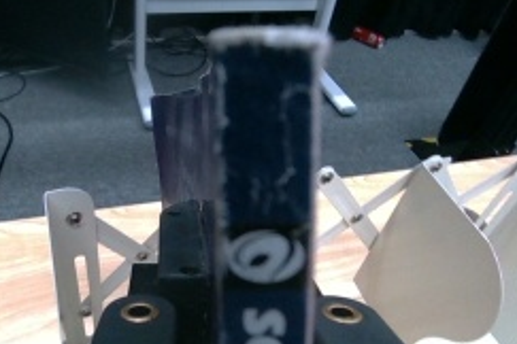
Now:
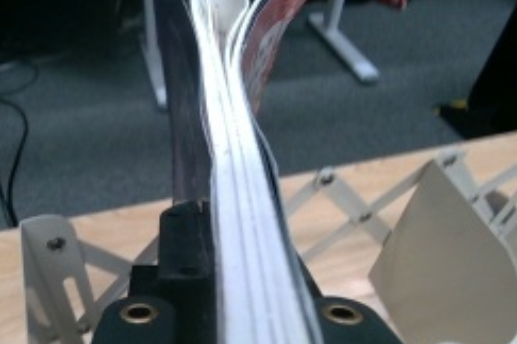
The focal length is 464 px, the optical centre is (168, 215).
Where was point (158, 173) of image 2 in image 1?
[141, 187]
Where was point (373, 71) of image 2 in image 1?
[351, 103]
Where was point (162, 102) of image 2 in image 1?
[148, 121]
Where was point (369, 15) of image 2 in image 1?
[347, 53]
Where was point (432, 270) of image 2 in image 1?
[417, 268]
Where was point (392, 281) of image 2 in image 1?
[378, 283]
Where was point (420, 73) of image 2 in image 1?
[394, 108]
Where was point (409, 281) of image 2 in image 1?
[394, 280]
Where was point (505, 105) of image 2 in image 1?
[472, 142]
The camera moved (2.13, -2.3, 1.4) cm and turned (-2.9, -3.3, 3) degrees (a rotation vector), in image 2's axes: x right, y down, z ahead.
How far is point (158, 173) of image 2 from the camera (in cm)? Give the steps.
Match in image 1: (141, 187)
Lens distortion: small
Corrected for the turn = (141, 187) rotated by (2.9, 3.3, -3) degrees = (166, 164)
Disparity in y = 164 − 173 = -9 px, too small to triangulate
Depth ≈ 138.1 cm
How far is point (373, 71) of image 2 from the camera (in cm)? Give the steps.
Match in image 1: (351, 103)
Lens distortion: small
Corrected for the turn = (351, 103) rotated by (2.9, 3.3, -3) degrees = (378, 64)
Disparity in y = 64 − 71 = -7 px, too small to triangulate
Depth ≈ 168.1 cm
